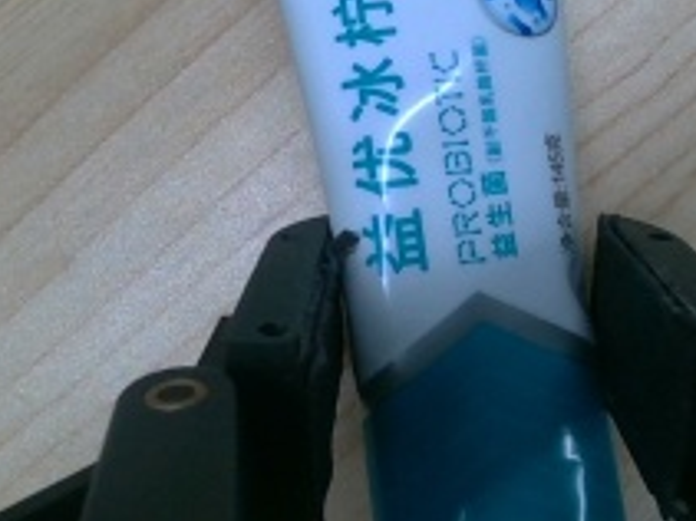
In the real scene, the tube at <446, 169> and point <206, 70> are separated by 5.3 cm, point to point.
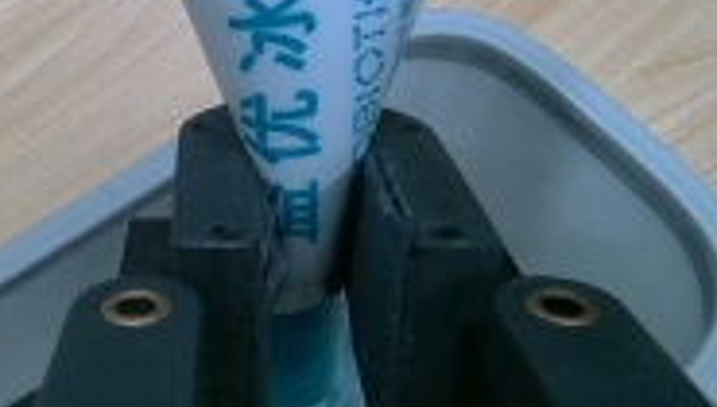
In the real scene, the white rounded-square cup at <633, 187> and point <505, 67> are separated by 2.8 cm, point to point.
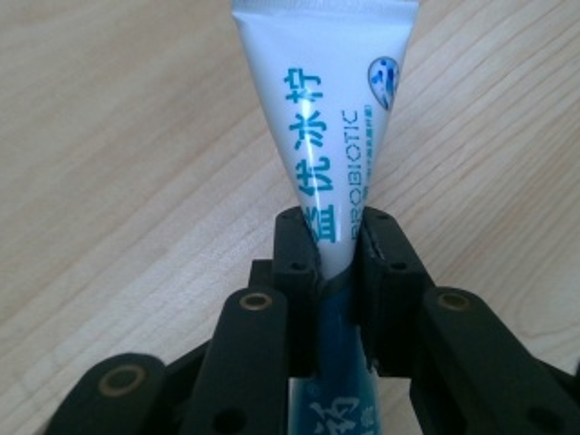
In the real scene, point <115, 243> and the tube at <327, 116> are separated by 11.7 cm, point to point.
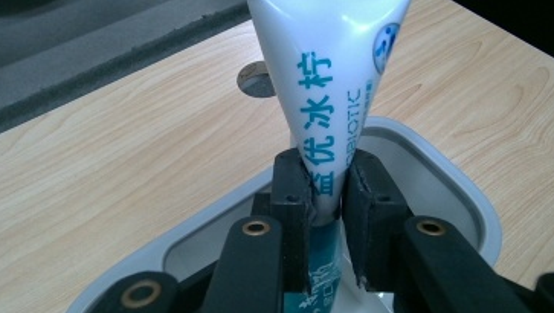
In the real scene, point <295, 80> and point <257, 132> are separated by 21.1 cm, point to point.
